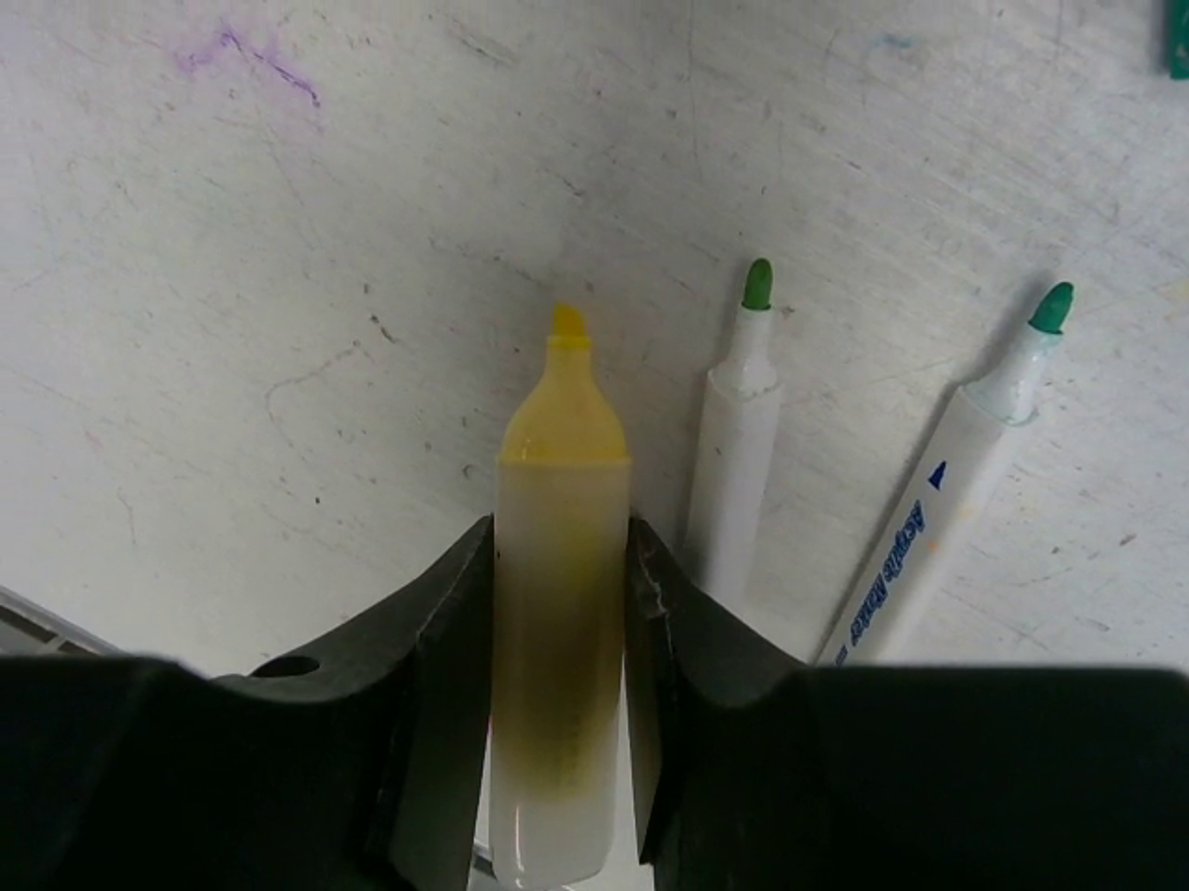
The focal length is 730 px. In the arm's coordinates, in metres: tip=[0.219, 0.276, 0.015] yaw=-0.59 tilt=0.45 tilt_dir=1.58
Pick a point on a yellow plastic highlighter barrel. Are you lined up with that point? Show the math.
Yellow plastic highlighter barrel: at (563, 483)
Spot straight below the gripper: (564, 537)
Gap right in the image ≈ 0.004 m
Gap up in the image ≈ 0.022 m
Image right, in the arm's axes = (cos(yaw), sin(yaw)) = (cos(-0.59), sin(-0.59)) = (0.831, -0.556)
Image up, in the arm's axes = (-sin(yaw), cos(yaw)) = (0.556, 0.831)
Move = gap right × image right + gap up × image up = 0.004 × (0.831, -0.556) + 0.022 × (0.556, 0.831) = (0.016, 0.016) m
New position = tip + move = (0.219, 0.276) + (0.016, 0.016) = (0.235, 0.292) m
Length of the move = √(0.016² + 0.016²) = 0.023 m
Lined up (within 0.02 m)? 0.023 ≥ 0.02, so no
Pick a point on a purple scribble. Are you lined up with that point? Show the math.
Purple scribble: at (225, 38)
Spot straight below the gripper: (564, 537)
Gap right in the image ≈ -0.056 m
Gap up in the image ≈ 0.090 m
Image right, in the arm's axes = (cos(yaw), sin(yaw)) = (cos(-0.59), sin(-0.59)) = (0.831, -0.556)
Image up, in the arm's axes = (-sin(yaw), cos(yaw)) = (0.556, 0.831)
Move = gap right × image right + gap up × image up = -0.056 × (0.831, -0.556) + 0.090 × (0.556, 0.831) = (0.004, 0.106) m
New position = tip + move = (0.219, 0.276) + (0.004, 0.106) = (0.223, 0.382) m
Length of the move = √(0.004² + 0.106²) = 0.106 m
Lined up (within 0.02 m)? 0.106 ≥ 0.02, so no
